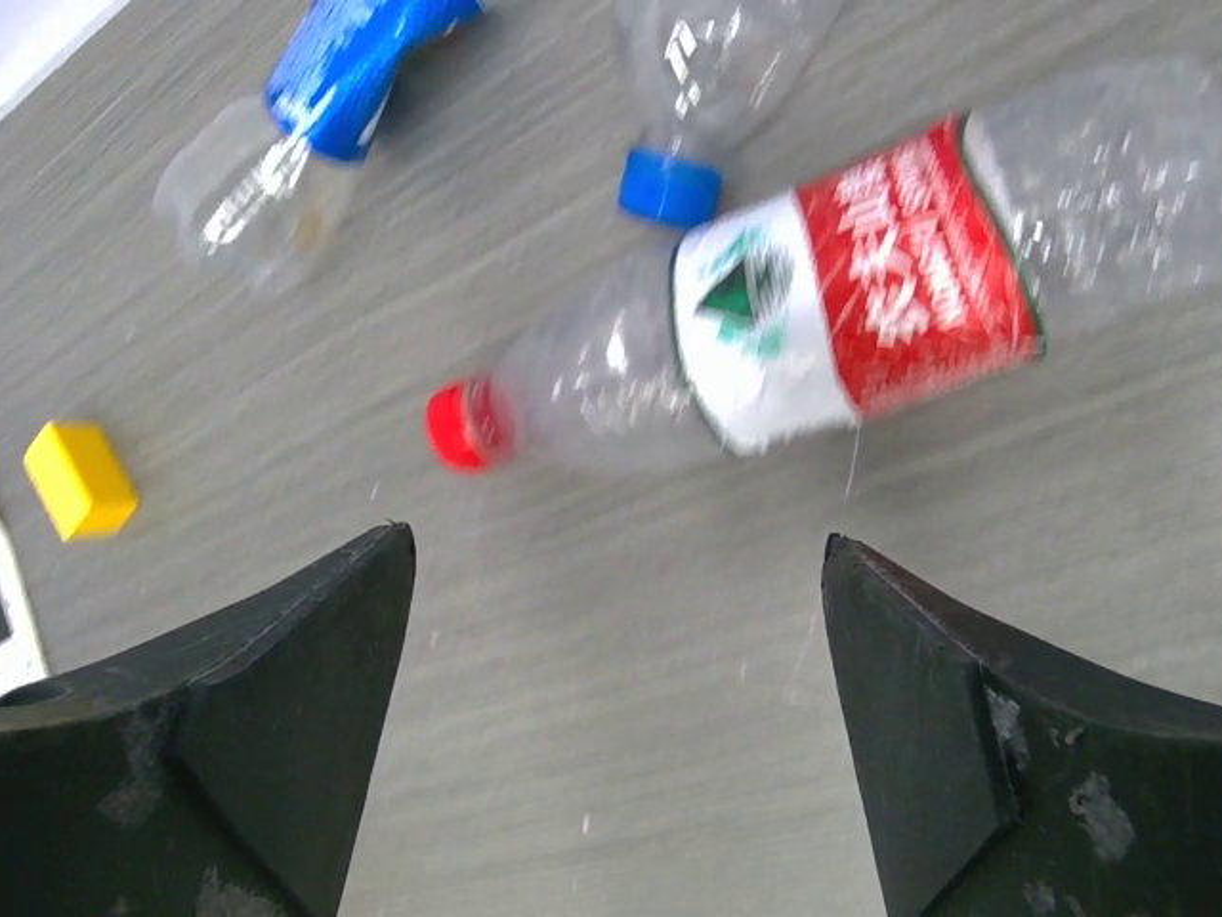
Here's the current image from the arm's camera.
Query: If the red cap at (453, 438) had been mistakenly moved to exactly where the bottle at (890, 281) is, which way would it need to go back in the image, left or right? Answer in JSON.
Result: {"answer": "left"}
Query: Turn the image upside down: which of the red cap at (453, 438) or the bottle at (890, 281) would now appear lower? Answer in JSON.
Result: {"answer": "the bottle"}
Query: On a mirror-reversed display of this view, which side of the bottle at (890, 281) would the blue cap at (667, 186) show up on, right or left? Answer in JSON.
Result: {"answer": "right"}
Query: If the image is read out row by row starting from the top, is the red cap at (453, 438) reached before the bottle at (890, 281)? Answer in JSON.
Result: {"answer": "no"}
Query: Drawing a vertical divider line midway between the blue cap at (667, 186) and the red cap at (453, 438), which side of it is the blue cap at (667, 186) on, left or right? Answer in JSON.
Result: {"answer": "right"}
